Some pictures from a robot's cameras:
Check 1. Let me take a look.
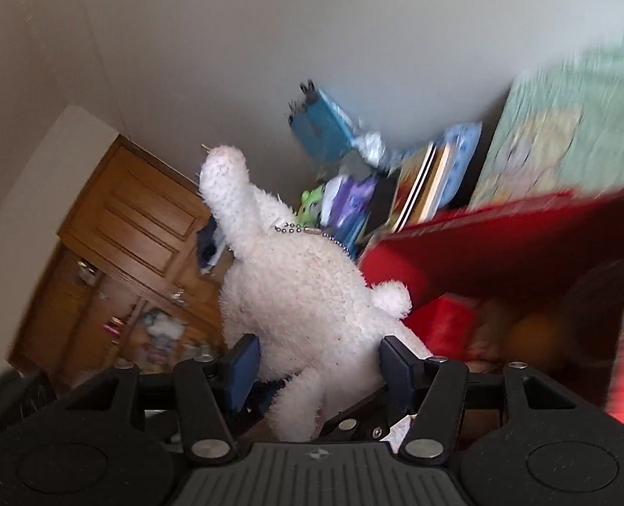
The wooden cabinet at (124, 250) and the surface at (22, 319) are 1.03 metres apart.
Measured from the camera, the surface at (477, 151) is 0.70 metres away.
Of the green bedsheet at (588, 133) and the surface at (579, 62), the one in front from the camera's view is the green bedsheet at (588, 133).
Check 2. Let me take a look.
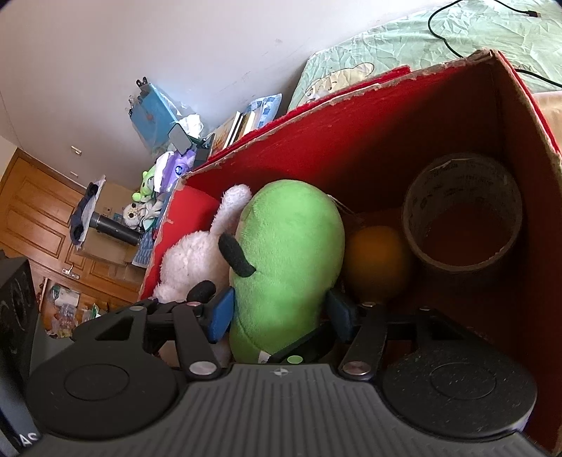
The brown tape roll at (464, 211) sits 0.17 metres from the camera.
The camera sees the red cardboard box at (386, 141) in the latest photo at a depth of 0.15 metres.
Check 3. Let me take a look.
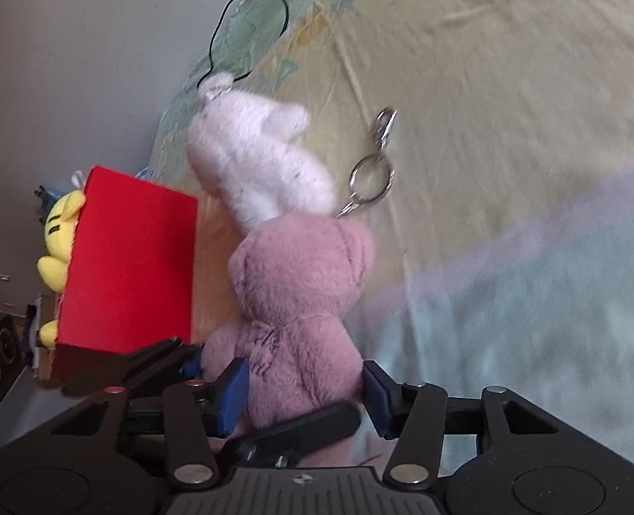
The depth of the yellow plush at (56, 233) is 0.28 metres.
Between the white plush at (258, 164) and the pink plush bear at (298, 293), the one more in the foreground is the pink plush bear.
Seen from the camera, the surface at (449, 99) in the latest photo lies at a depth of 0.16 metres.
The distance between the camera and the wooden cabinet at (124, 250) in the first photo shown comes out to 2.43 metres.
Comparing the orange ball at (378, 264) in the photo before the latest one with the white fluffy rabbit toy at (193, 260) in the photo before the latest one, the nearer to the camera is the orange ball.
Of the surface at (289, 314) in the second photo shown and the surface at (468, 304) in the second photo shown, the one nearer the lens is the surface at (289, 314) in the second photo shown.
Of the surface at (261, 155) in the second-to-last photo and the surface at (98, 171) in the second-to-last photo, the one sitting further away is the surface at (98, 171) in the second-to-last photo.
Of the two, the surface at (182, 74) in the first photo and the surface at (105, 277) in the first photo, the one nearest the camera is the surface at (182, 74) in the first photo.
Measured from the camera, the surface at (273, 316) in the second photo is 0.12 metres away.
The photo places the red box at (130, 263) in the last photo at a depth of 0.32 metres.
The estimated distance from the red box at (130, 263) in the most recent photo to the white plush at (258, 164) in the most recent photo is 0.19 metres.
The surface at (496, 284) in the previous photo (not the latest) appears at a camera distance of 0.13 metres.
